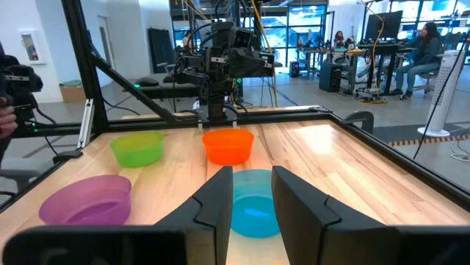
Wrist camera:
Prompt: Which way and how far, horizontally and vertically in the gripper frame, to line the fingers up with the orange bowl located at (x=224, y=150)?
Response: In the end effector's frame, pointing the fingers straight at the orange bowl located at (x=224, y=150) calls for a shift of 1.2 inches to the left and 6.1 inches down.

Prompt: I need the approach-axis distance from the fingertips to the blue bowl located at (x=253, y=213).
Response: Looks like 7.5 inches.

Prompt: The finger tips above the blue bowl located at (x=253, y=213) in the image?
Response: Yes.

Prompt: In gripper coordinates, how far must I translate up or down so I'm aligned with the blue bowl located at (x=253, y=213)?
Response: The up/down move of the end effector in its own frame that lines it up with the blue bowl located at (x=253, y=213) is 7.0 inches down.

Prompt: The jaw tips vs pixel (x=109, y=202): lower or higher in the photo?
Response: The jaw tips are higher in the photo.

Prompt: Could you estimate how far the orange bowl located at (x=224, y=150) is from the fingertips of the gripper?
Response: Around 15.6 inches to the orange bowl located at (x=224, y=150).

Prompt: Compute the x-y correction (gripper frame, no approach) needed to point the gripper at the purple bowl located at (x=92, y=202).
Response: To center the purple bowl located at (x=92, y=202) on the tool axis, the gripper moves 9.7 inches to the left and 7.4 inches down.

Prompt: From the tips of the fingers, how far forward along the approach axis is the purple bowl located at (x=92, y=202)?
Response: Still 9.1 inches.

